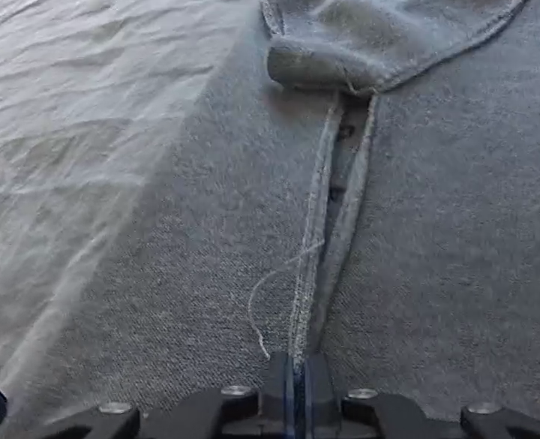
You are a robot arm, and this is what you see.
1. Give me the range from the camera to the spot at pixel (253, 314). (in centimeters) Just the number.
19.9
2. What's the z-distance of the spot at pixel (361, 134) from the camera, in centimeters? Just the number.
25.2
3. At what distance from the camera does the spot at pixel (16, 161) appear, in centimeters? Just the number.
37.3
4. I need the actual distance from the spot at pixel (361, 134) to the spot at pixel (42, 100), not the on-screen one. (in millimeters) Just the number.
305
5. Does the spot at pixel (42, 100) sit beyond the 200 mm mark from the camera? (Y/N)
Y
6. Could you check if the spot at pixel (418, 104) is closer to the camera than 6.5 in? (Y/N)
N
